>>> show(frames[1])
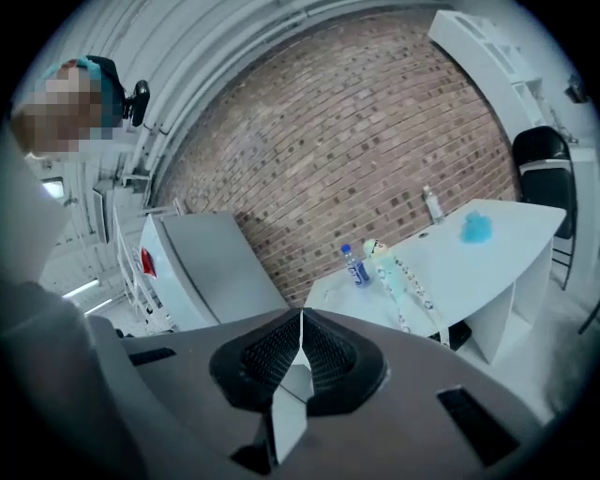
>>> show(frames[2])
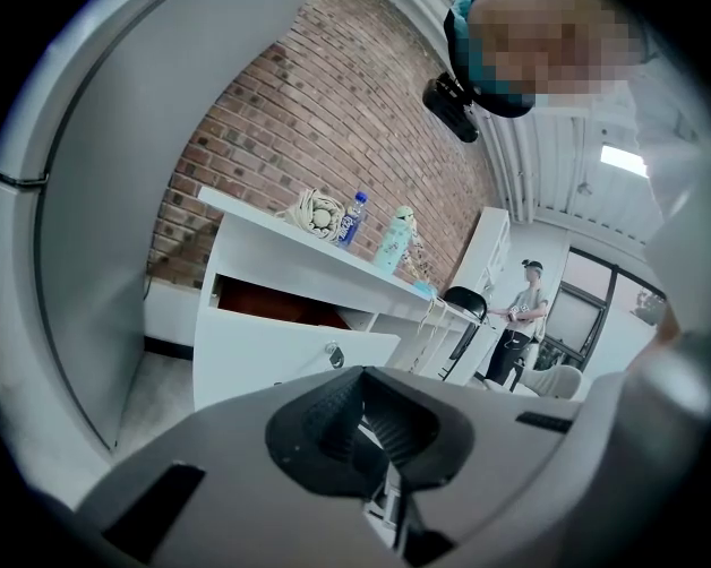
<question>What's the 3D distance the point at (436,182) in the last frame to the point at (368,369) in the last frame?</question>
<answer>around 55 inches</answer>
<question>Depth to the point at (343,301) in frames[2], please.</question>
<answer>around 12 inches</answer>
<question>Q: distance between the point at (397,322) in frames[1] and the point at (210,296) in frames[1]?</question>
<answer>around 29 inches</answer>
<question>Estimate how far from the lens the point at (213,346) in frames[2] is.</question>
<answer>around 8 inches</answer>
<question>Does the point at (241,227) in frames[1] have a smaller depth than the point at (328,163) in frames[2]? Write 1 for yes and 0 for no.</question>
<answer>0</answer>
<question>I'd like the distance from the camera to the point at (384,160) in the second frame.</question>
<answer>around 32 inches</answer>
